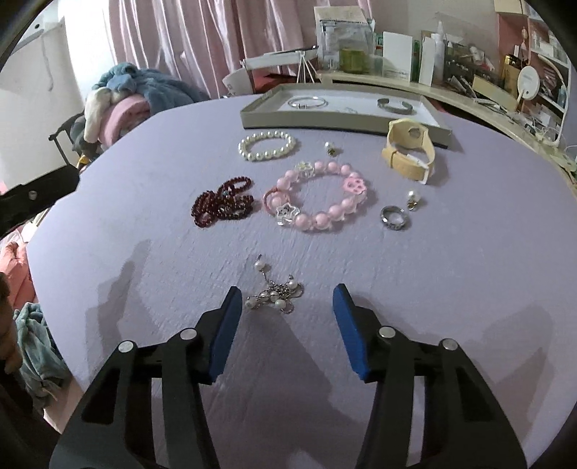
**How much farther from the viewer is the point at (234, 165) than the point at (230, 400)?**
about 5.7 inches

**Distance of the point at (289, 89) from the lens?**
about 15.6 inches

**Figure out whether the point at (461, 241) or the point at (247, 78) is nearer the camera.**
the point at (461, 241)

